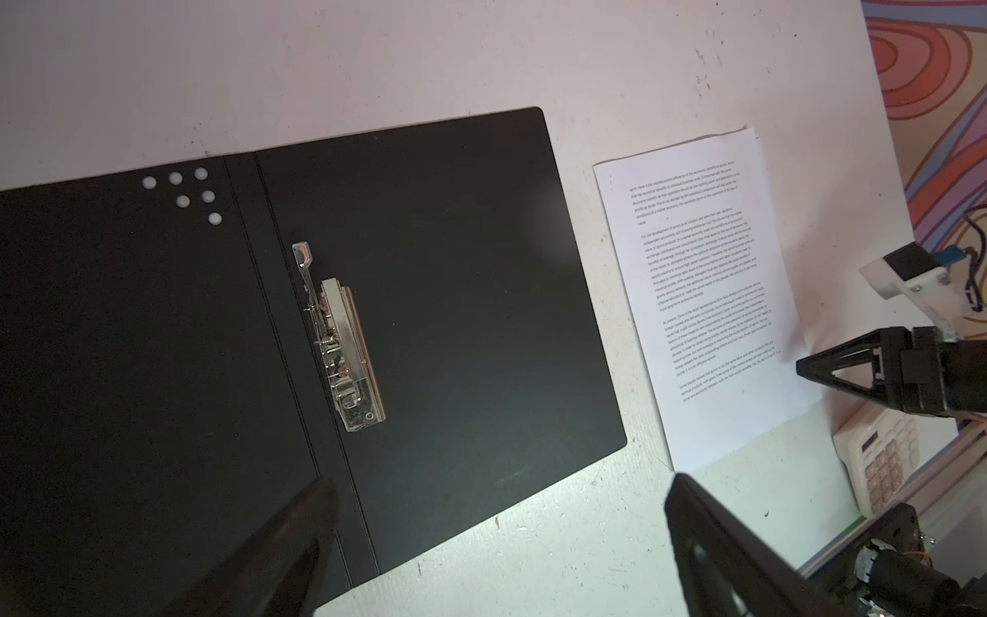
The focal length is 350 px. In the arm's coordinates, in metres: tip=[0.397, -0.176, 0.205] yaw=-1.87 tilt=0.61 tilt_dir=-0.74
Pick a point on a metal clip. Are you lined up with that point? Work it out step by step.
Metal clip: at (341, 343)
Going straight down, the gripper lands at: (424, 391)
Error right in the picture ≈ -0.059 m
Error up in the picture ≈ 0.036 m
Picture right, in the arm's axes = (cos(yaw), sin(yaw)) = (cos(-1.87), sin(-1.87)) = (-0.295, -0.956)
Picture up, in the arm's axes = (-sin(yaw), cos(yaw)) = (0.956, -0.295)
Move = error right × picture right + error up × picture up = -0.059 × (-0.295, -0.956) + 0.036 × (0.956, -0.295) = (0.052, 0.046) m
New position = tip + move = (0.397, -0.176) + (0.052, 0.046) = (0.449, -0.130) m
Length of the move = √(0.052² + 0.046²) = 0.069 m
Lined up (within 0.02 m)? 0.069 ≥ 0.02, so no
